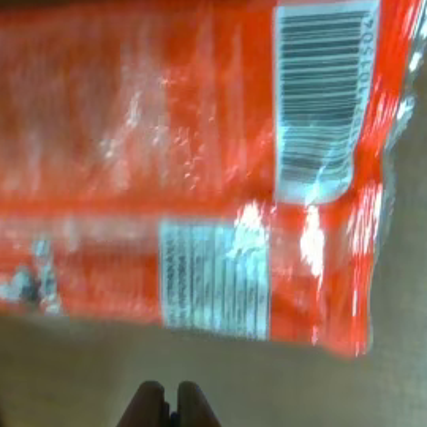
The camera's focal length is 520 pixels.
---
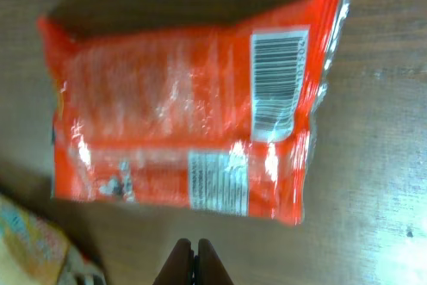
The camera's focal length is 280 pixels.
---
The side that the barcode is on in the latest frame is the right.
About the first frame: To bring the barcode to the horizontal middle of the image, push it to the left.
